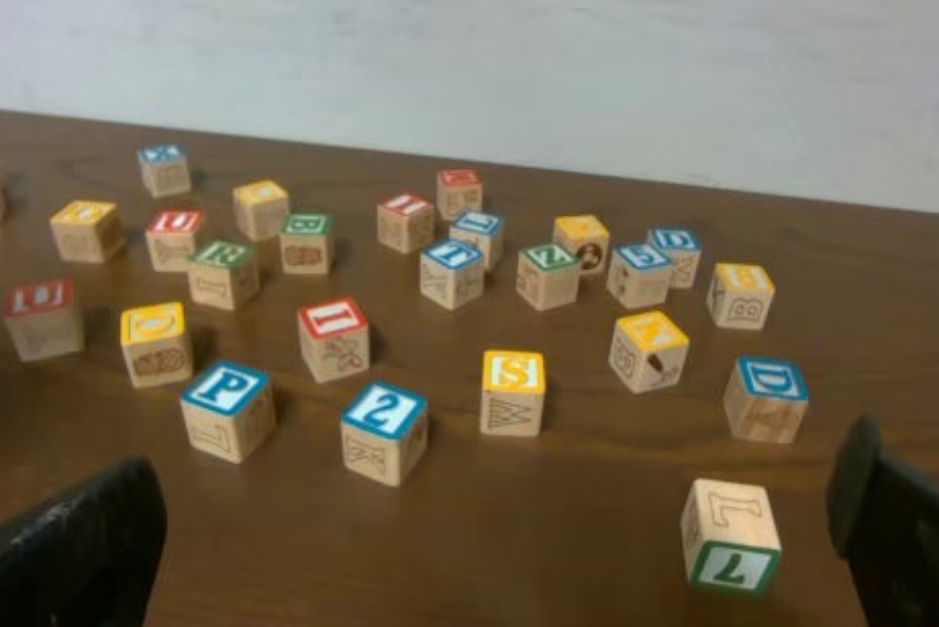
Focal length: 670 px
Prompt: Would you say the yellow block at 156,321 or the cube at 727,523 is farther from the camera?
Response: The yellow block is the farther one.

